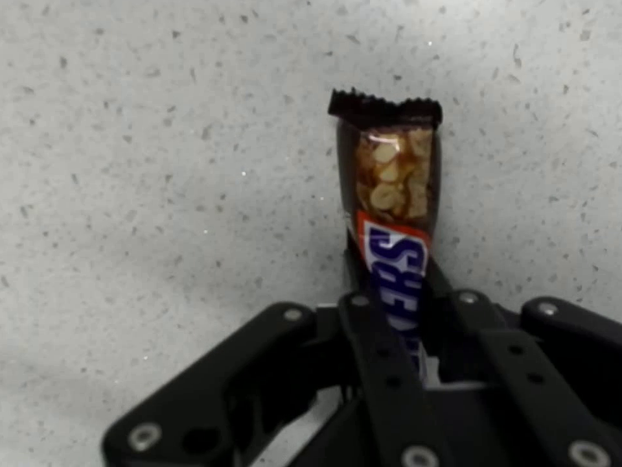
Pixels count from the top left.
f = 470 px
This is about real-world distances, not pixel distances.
The straight-line distance between pixel (240, 67) and pixel (6, 383) is 0.149 m.
The straight-line distance between pixel (107, 369) and pixel (403, 328) is 0.115 m.
The straight-line distance between pixel (305, 32) and pixel (444, 85) is 0.048 m.
